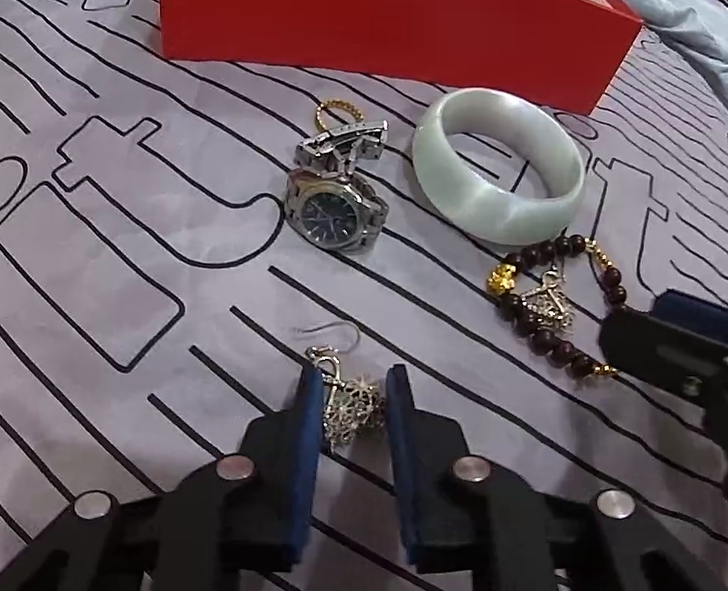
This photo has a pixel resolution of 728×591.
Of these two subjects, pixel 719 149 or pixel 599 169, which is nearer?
pixel 599 169

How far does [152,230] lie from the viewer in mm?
141

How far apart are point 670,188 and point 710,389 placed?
0.555 ft

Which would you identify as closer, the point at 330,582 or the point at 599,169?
the point at 330,582

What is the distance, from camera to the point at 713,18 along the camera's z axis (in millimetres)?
454

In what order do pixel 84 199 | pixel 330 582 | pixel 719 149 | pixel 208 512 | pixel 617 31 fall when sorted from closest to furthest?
pixel 208 512 < pixel 330 582 < pixel 84 199 < pixel 617 31 < pixel 719 149

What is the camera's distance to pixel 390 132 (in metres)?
0.186

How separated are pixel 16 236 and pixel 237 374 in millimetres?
91

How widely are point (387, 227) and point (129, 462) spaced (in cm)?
11.2

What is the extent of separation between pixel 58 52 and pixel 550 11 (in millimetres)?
237

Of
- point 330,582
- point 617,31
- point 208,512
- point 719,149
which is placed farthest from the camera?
point 719,149

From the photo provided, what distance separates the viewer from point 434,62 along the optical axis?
0.200 meters

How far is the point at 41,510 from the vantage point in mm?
94

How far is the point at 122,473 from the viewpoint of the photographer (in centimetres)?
10.5

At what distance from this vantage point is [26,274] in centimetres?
12.2

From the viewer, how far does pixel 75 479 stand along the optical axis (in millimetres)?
100

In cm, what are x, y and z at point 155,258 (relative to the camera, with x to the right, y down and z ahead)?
(-6.5, -1.1, 13.7)

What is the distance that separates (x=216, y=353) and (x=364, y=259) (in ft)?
0.188

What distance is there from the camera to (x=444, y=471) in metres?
0.083

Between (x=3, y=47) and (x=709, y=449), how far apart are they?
37.9cm

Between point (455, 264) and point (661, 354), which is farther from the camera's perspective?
point (455, 264)

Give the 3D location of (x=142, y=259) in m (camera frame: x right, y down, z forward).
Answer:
(-0.069, -0.010, 0.135)

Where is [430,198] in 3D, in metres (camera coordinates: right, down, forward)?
(0.025, -0.035, 0.170)
